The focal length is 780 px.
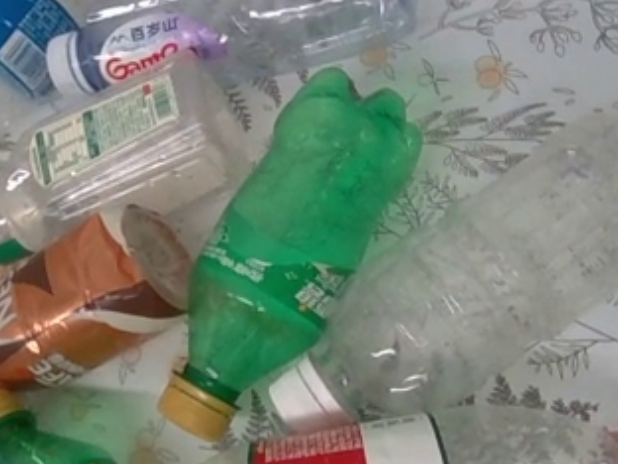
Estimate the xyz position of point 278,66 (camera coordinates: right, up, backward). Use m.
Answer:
(-0.015, 0.079, -0.381)

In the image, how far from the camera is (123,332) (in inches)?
12.62

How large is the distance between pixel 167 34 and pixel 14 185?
0.328ft

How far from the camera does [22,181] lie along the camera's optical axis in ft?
1.164

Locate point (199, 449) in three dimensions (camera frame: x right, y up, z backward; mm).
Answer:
(-49, -97, -340)

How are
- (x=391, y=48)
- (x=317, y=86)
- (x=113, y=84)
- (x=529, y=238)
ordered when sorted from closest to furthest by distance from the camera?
(x=529, y=238)
(x=317, y=86)
(x=113, y=84)
(x=391, y=48)

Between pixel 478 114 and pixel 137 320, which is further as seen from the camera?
pixel 478 114

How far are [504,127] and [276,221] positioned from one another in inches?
4.75

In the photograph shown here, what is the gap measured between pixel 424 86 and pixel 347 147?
8.2cm

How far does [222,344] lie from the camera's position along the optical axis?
307mm

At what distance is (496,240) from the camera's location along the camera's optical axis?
280 millimetres

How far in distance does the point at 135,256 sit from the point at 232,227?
4.2cm

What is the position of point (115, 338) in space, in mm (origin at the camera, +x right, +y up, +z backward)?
(-82, -45, -323)

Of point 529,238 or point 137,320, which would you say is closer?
point 529,238

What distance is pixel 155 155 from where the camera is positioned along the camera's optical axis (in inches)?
13.30

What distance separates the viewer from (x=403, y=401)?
0.284 meters

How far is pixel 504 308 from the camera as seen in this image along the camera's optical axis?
0.275 metres

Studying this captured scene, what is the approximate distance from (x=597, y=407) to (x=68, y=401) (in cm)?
23.6

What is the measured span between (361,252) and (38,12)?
215mm

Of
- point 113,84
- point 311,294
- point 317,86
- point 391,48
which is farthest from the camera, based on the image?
point 391,48

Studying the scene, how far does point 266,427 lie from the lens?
33.7cm

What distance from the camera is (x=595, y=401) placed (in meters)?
0.309

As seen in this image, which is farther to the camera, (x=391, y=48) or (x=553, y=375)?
(x=391, y=48)
